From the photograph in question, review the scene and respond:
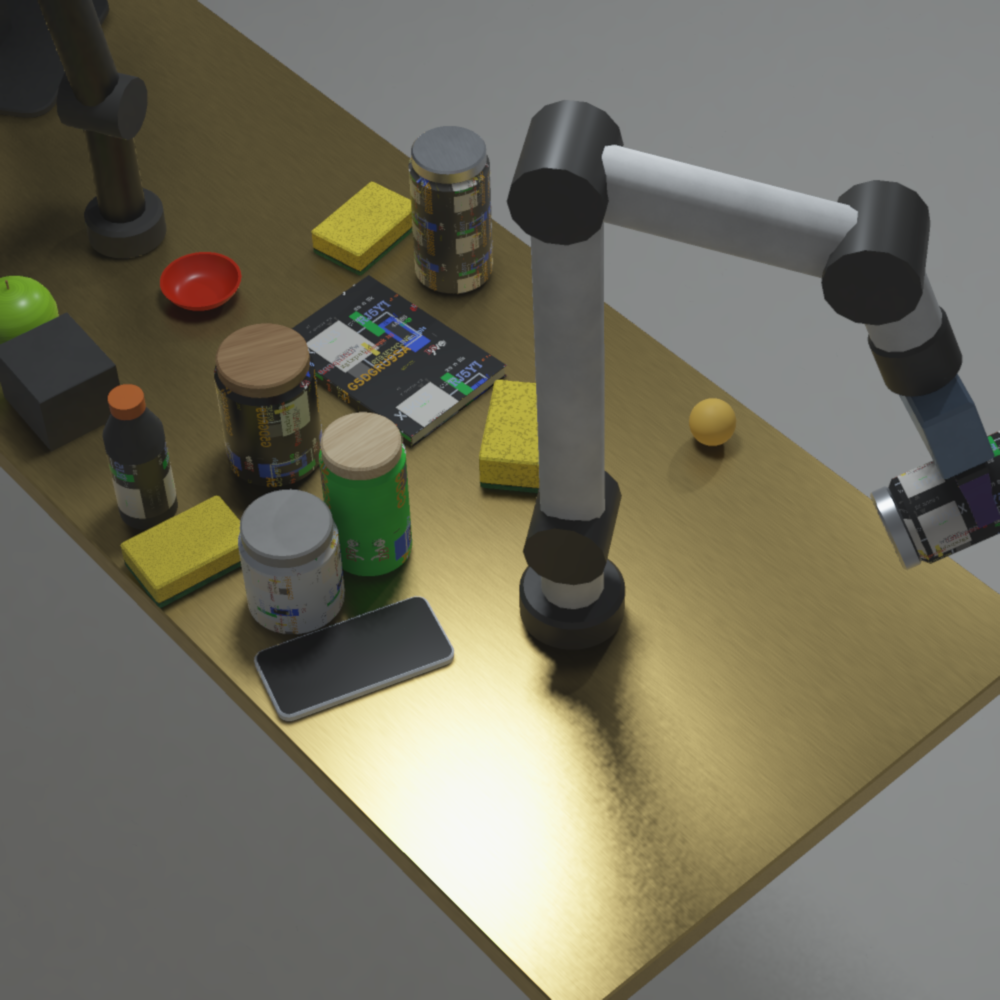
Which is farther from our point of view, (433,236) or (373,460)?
(433,236)

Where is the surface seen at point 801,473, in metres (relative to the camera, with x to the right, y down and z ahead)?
(0.271, -0.024, 1.968)

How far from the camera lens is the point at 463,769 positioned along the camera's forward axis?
1.76 meters

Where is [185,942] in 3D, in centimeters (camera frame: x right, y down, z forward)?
(-39.0, 54.9, 271.4)

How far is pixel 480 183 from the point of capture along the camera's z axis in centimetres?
204.2

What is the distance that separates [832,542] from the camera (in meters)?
1.91

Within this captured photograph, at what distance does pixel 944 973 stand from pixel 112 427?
1.35 m

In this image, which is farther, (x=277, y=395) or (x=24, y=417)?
(x=24, y=417)

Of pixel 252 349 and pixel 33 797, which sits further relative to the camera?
pixel 33 797

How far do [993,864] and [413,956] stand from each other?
74.1 cm

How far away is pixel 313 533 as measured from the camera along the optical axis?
179.6cm

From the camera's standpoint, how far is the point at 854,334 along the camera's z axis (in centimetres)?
341.5

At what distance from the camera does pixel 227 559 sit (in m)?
1.89

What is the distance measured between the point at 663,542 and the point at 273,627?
34.9 cm

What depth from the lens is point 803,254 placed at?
58.75 inches

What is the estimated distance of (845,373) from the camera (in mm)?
3358

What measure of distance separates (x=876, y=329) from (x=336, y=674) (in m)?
0.56
